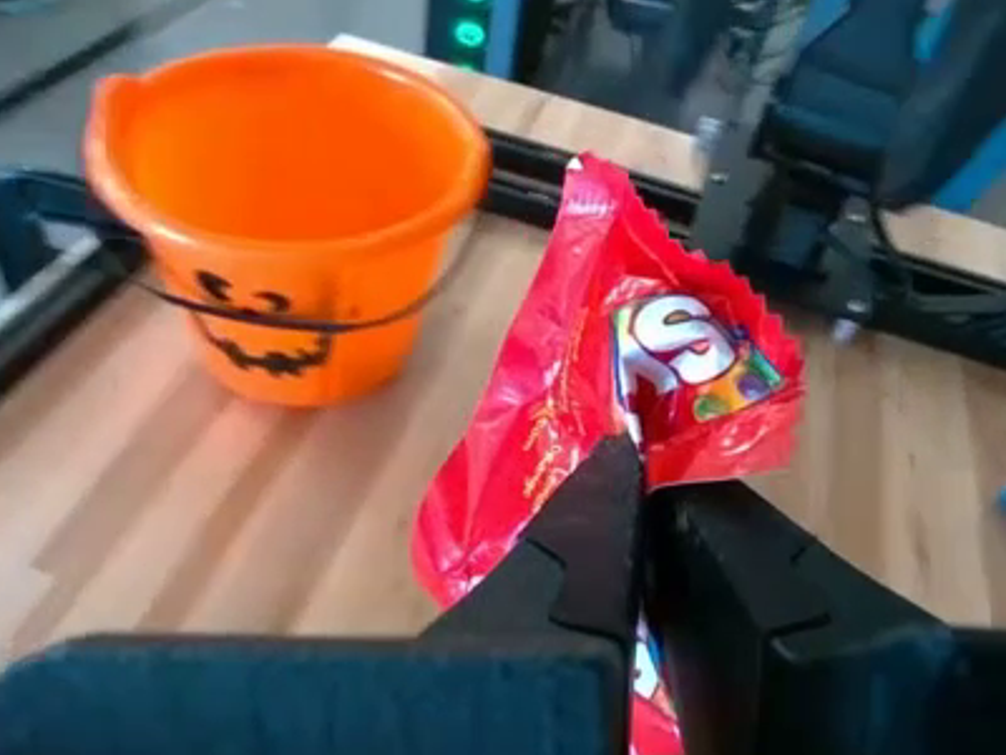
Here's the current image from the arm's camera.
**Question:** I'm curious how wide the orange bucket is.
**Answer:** 6.2in.

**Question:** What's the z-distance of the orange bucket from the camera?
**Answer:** 17.5in.

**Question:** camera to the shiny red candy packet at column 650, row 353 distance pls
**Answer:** 4.2in.

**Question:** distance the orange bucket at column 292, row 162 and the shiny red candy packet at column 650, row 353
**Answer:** 15.2in.

